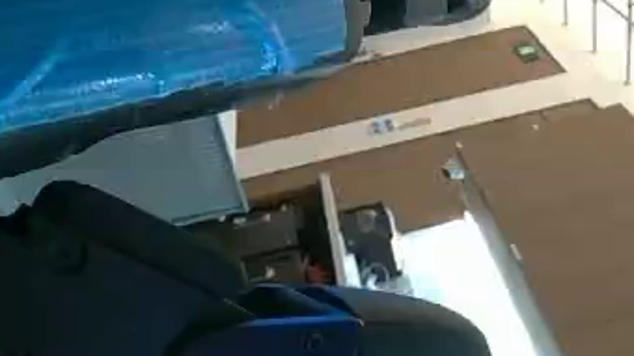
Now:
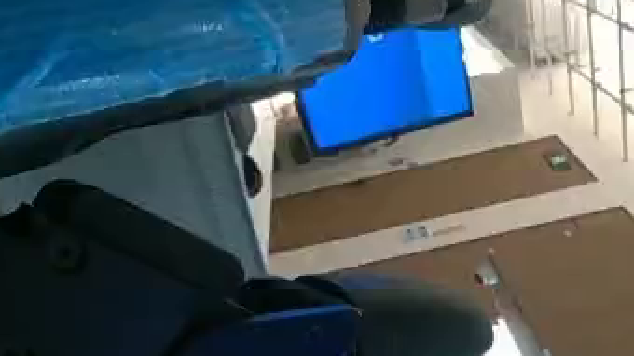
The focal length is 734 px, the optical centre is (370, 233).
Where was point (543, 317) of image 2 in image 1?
[510, 212]
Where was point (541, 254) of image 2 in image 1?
[508, 148]
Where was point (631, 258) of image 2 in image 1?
[597, 151]
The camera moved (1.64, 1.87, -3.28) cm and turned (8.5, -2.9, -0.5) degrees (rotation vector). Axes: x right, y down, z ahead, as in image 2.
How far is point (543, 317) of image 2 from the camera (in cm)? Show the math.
Same point in image 1: (510, 212)
Lens distortion: small
Without the rotation = (510, 212) rotated by (-8.5, 2.9, 0.5) degrees = (550, 323)
Parallax in x = 550 - 543 = 7 px, too small to triangulate
Depth ≈ 326.2 cm
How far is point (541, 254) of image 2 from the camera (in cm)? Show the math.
Same point in image 1: (508, 148)
Lens distortion: small
Without the rotation = (508, 148) rotated by (-8.5, 2.9, 0.5) degrees = (546, 258)
Parallax in x = 546 - 541 = 5 px, too small to triangulate
Depth ≈ 370.2 cm
